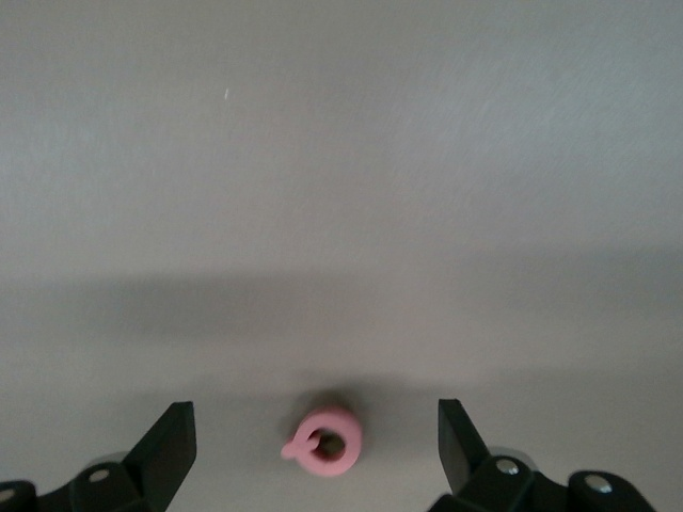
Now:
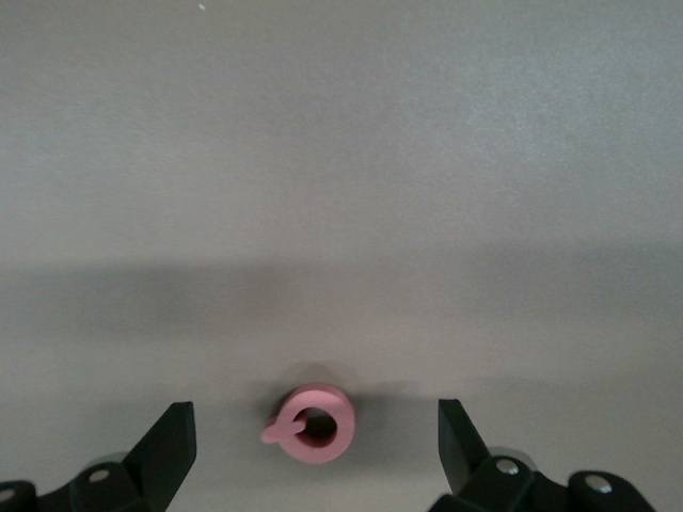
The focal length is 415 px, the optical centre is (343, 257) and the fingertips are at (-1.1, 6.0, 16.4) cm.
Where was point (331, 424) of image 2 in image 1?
[341, 440]
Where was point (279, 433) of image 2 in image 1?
[296, 449]
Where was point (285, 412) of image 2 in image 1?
[301, 430]
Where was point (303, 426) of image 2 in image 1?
[317, 442]
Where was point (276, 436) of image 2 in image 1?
[294, 452]
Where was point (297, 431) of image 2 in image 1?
[312, 448]
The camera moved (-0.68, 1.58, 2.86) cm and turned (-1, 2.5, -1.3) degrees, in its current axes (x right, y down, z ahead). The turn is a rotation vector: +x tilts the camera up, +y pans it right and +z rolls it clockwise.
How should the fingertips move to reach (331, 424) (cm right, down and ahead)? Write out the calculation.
Match in image 1: (341, 440)
Lens distortion: small
Corrected for the turn = (341, 440) rotated by (1, -2.5, 1.3) degrees = (319, 431)
Shift in x = 319 - 331 = -12 px
Pixels from centre = 319 - 343 = -24 px
Depth = (focal length · move right - pixels from centre · move ahead) / shift = (415 · (-0.68) - (-24) · 2.86) / (-12) = (-282.2 - (-68.64)) / (-12) = -213.56 / (-12) = 17.8 cm
Right of the camera = (x - centre x) · depth / focal length = (331 - 343) · 17.8 / 415 = -0.5 cm
Down from the camera = (y - centre y) · depth / focal length = (424 - 257) · 17.8 / 415 = 7.2 cm
Offset = (right, down, depth) - fingertips = (-0.5, 7.2, 17.8) - (-1.1, 6.0, 16.4) = (0.6, 1.2, 1.4) cm
Between the fingers? maybe
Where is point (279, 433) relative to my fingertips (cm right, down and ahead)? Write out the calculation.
Match in image 1: (296, 449)
Lens distortion: small
Corrected for the turn = (296, 449) rotated by (1, -2.5, 1.3) degrees = (274, 440)
Shift in y = 440 - 433 = 7 px, too small to triangulate
Depth ≈ 17.3 cm
Right of the camera = (x - centre x) · depth / focal length = (279 - 343) · 17.3 / 415 = -2.7 cm
Down from the camera = (y - centre y) · depth / focal length = (433 - 257) · 17.3 / 415 = 7.3 cm
Offset = (right, down, depth) - fingertips = (-2.7, 7.3, 17.3) - (-1.1, 6.0, 16.4) = (-1.6, 1.3, 0.9) cm
Between the fingers? maybe
